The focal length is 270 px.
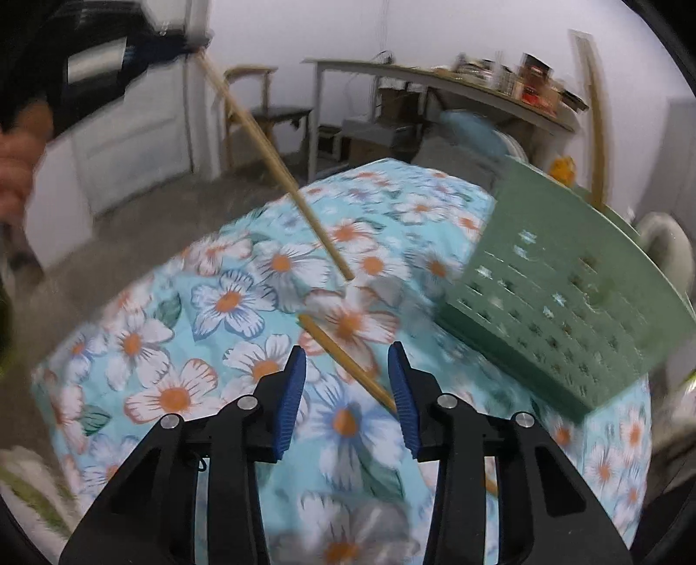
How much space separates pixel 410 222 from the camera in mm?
292

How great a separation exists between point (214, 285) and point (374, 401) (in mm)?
151

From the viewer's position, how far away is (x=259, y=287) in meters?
0.21

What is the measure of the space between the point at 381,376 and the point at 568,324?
5.35 inches

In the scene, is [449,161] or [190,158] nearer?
[449,161]

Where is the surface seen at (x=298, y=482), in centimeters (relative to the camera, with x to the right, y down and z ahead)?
(-2.6, 10.9, 11.9)

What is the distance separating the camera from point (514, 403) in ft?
0.52

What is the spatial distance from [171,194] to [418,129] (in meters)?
1.92

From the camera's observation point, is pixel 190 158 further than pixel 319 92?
Yes

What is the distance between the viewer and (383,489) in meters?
0.12

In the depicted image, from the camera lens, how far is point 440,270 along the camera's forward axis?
24.6 cm

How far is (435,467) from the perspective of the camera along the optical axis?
0.13 m

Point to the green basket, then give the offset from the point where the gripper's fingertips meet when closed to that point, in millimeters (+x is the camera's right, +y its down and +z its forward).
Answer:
(561,299), offset (138, -29, 1)

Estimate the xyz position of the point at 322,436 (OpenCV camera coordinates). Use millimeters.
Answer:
(-13, 87, 140)

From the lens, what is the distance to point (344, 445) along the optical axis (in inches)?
5.39

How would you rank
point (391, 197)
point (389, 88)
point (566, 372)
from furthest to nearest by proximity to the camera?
point (389, 88) → point (391, 197) → point (566, 372)

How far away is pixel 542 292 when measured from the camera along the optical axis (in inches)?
5.50

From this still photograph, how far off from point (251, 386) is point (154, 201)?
1.67 metres
